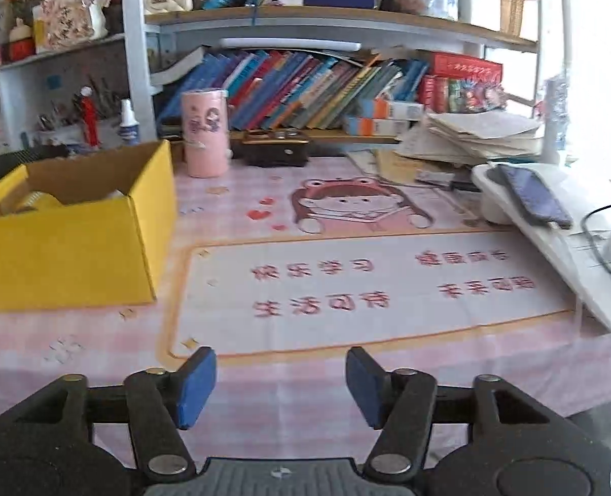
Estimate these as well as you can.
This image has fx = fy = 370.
- Depth of the phone from the viewer?
- Roughly 45.0 centimeters
- The white mat @ (374, 288) is how far from the camera?
- Roughly 39.1 centimeters
